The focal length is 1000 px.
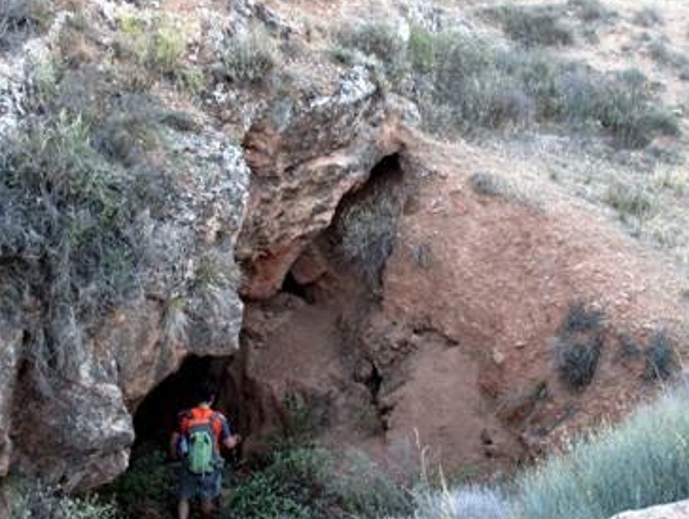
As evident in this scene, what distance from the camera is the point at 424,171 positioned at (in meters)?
10.0

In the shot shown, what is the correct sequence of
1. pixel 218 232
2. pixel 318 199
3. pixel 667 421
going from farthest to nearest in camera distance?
pixel 318 199 > pixel 218 232 > pixel 667 421

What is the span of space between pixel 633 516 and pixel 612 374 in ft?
15.4

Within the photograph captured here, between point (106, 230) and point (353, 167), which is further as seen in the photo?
point (353, 167)

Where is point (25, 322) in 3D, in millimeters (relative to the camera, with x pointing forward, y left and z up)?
(6220, 1982, -394)

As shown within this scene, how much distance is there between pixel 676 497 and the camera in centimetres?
515

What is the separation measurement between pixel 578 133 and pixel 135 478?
23.0ft

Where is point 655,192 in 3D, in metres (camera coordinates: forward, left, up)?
(11.12, -3.44, 0.74)

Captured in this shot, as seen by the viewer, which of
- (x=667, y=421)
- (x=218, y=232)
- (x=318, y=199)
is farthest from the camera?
(x=318, y=199)

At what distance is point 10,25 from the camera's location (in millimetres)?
7301

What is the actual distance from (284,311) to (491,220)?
228cm

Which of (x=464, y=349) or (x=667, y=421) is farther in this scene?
(x=464, y=349)

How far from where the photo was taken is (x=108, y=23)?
7.88m

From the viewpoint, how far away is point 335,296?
10.3 metres

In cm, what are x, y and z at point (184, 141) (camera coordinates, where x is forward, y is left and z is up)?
(747, 119, 88)

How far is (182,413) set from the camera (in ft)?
29.1

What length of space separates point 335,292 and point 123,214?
13.1ft

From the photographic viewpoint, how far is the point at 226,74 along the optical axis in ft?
26.8

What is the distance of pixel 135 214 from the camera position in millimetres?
6715

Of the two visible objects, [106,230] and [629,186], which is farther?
[629,186]

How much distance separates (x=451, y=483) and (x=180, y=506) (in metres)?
2.25

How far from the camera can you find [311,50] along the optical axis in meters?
9.17

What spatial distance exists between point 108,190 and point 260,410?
388 centimetres
